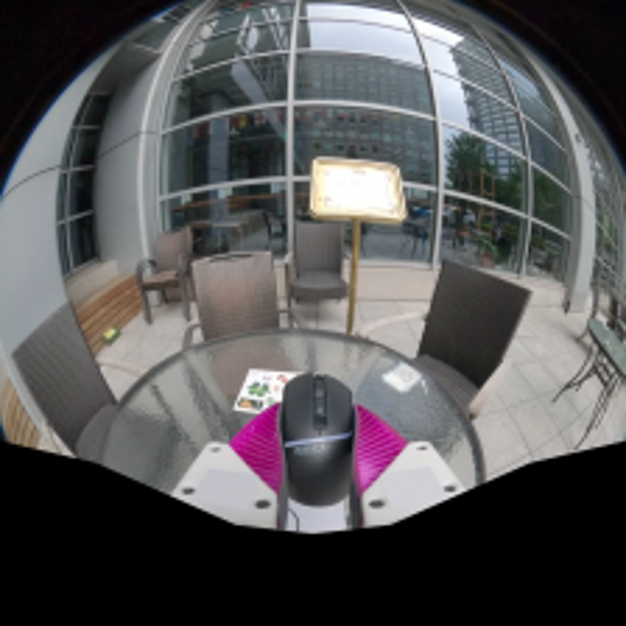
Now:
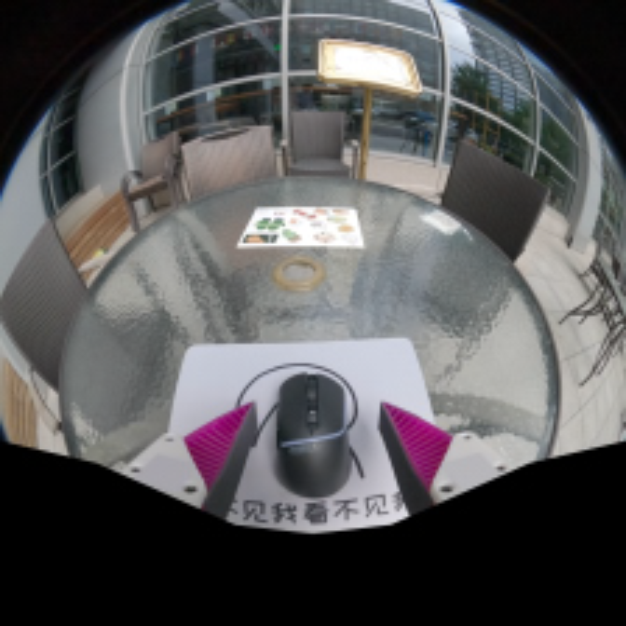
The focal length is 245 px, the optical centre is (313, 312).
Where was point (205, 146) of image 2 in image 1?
[213, 268]
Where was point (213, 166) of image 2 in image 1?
[220, 289]
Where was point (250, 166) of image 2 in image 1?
[253, 292]
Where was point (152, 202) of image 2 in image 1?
[164, 295]
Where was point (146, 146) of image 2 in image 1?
[161, 236]
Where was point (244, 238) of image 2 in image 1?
[238, 402]
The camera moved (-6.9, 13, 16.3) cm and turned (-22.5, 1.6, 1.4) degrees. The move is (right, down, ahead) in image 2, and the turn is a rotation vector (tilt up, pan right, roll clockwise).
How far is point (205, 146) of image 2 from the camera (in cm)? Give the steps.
Same point in image 1: (213, 268)
Lens distortion: too large to triangulate
Depth: about 94.7 cm
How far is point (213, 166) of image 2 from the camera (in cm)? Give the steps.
Same point in image 1: (220, 289)
Lens distortion: too large to triangulate
Depth: about 102.2 cm
